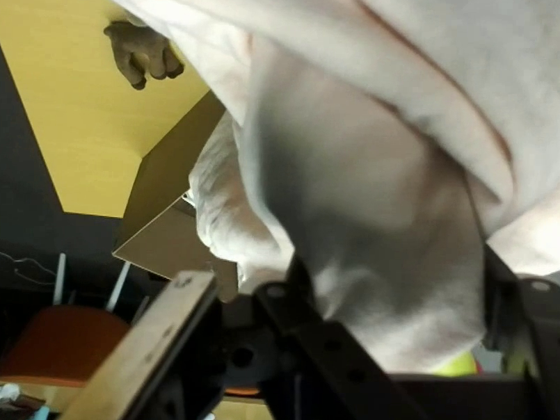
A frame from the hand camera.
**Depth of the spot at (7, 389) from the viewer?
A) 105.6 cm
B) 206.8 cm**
B)

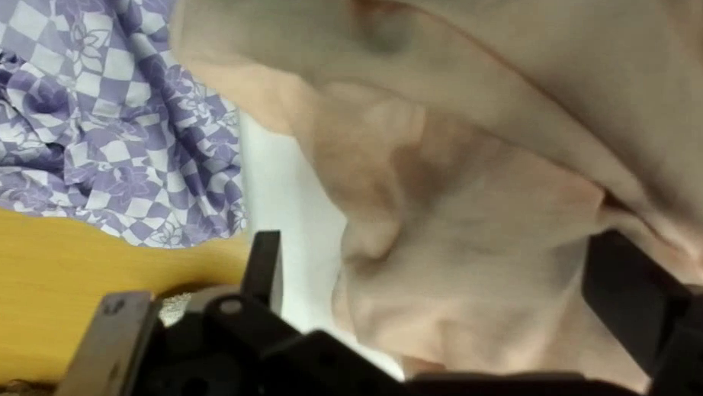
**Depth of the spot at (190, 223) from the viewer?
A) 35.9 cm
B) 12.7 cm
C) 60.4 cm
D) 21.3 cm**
A)

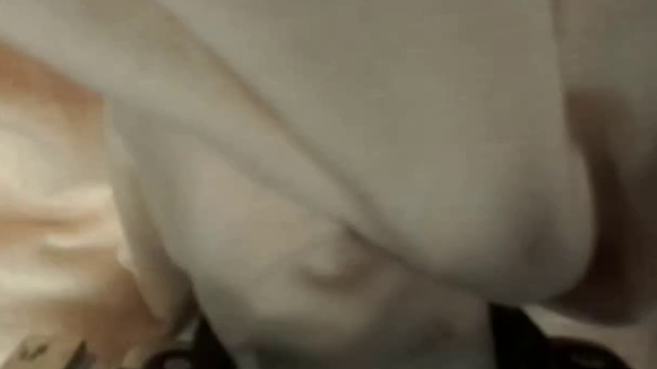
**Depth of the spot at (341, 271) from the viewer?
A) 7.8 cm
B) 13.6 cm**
B)

